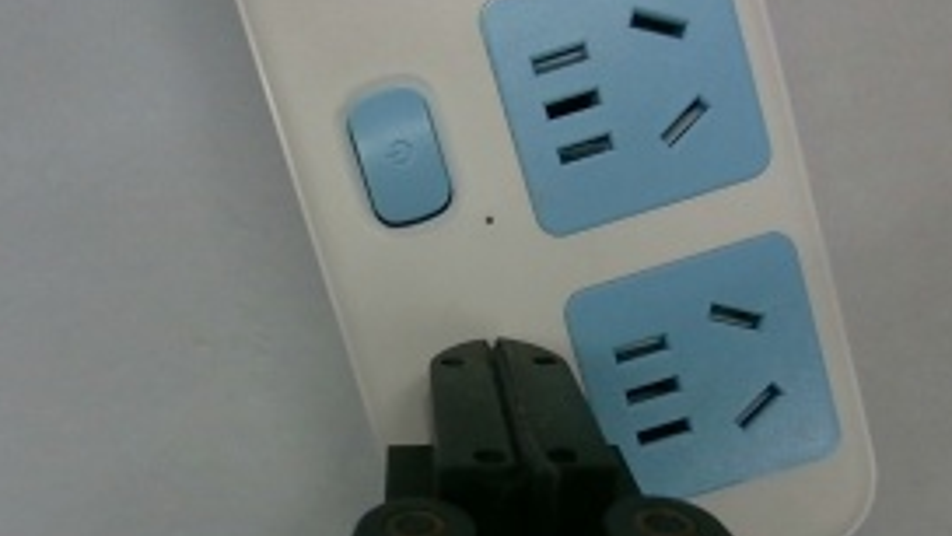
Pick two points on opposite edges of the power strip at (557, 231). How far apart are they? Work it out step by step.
Actual span ≈ 6.8 cm
Opposite edges: (329, 291), (803, 167)
Span in pixels = √((803 - 329)² + (291 - 167)²) = 490 px
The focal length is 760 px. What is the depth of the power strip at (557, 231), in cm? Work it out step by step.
Depth = focal length · actual span / span in pixels = 760 · 6.8 / 490 = 10.5 cm
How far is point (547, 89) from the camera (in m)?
0.10
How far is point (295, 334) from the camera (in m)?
0.14
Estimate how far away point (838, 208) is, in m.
0.14
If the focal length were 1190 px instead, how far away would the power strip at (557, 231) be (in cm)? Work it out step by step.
Depth = focal length · actual span / span in pixels = 1190 · 6.8 / 490 = 16.5 cm
